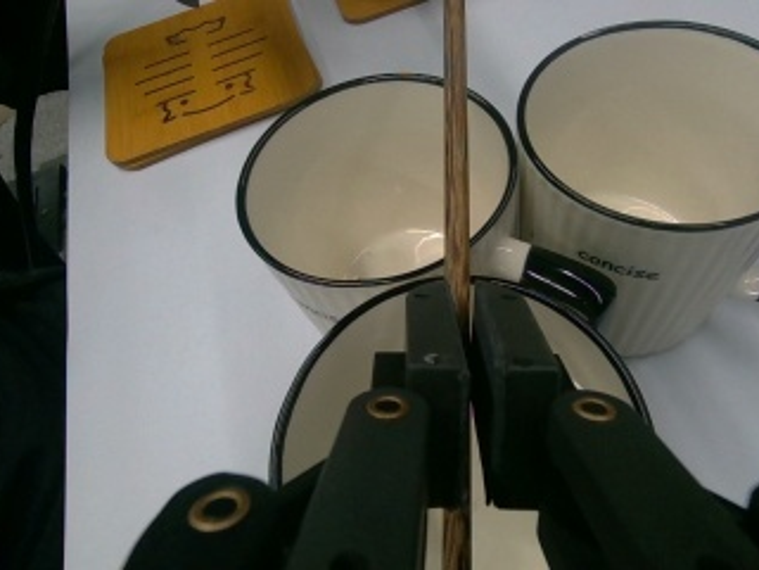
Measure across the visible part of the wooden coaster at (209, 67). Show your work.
True size ≈ 13.9 cm
Edges: (107, 110), (298, 31)
Apparent size = √((298 − 107)² + (110 − 31)²) = 207 px
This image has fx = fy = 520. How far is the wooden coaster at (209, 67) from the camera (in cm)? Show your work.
Distance from the camera = focal length × true size ÷ apparent size = 520 × 13.9 ÷ 207 = 34.9 cm
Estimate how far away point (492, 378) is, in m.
0.08
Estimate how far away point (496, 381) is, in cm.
7.4
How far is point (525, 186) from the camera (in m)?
0.16
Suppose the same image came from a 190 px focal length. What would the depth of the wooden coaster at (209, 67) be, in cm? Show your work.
Distance from the camera = focal length × true size ÷ apparent size = 190 × 13.9 ÷ 207 = 12.8 cm
